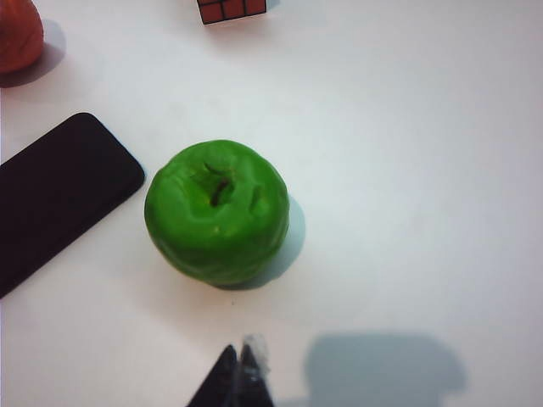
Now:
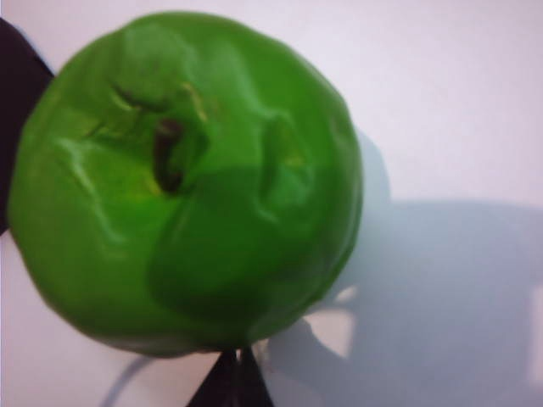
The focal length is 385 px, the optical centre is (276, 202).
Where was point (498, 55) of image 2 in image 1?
[348, 137]
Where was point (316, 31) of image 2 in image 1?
[264, 126]
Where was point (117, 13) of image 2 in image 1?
[157, 114]
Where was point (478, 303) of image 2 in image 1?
[345, 245]
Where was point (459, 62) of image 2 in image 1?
[331, 140]
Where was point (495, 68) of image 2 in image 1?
[346, 143]
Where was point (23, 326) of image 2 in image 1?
[99, 277]
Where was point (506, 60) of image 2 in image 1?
[351, 140]
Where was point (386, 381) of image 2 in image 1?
[304, 285]
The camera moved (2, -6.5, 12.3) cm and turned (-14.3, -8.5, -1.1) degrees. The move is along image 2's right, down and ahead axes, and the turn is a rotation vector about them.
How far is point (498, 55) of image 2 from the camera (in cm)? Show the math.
In image 1: (348, 137)
Lens distortion: small
With the camera's turn undone = (348, 137) rotated by (14.3, 8.5, 1.1) degrees = (420, 28)
Shift in x = 420 - 498 = -78 px
Pixels from centre = 420 - 276 = 144 px
Depth = (focal length × move right - pixels from centre × move ahead) / shift = (385 × 2 - 144 × 12.3) / (-78) = (770 - 1771.2) / (-78) = -1001.2 / (-78) = 12.8 cm
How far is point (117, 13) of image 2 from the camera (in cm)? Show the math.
In image 1: (157, 114)
Lens distortion: small
With the camera's turn undone = (157, 114) rotated by (14.3, 8.5, 1.1) degrees = (212, 8)
Shift in x = 212 - 117 = 95 px
Pixels from centre = 212 - 276 = -64 px
Depth = (focal length × move right - pixels from centre × move ahead) / shift = (385 × 2 - (-64) × 12.3) / 95 = (770 - (-787.2)) / 95 = 1557.2 / 95 = 16.4 cm
